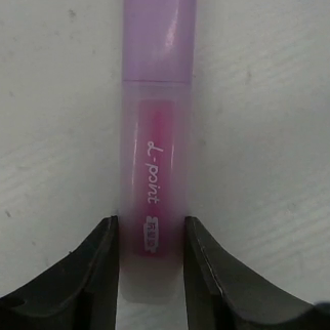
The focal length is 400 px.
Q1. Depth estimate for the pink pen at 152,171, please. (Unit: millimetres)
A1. 138 mm.

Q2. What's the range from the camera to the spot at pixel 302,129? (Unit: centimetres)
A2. 14.7 cm.

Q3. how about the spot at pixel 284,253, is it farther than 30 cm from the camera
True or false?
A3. False.

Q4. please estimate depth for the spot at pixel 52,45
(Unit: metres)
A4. 0.145 m.

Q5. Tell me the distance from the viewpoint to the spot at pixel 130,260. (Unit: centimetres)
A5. 14.5 cm.

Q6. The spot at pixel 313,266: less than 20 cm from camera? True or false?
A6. True.

